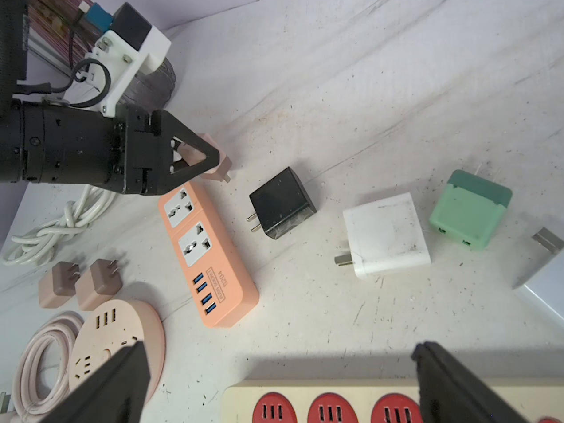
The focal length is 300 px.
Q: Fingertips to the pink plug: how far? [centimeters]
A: From the end effector fingertips to the pink plug it is 27.9 centimetres.
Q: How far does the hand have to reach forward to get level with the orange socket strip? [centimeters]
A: Along where the gripper points, the separation between its tips and the orange socket strip is 18.2 centimetres.
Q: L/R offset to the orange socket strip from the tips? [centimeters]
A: The left/right displacement of the orange socket strip relative to the tool tip is 7.1 centimetres to the left.
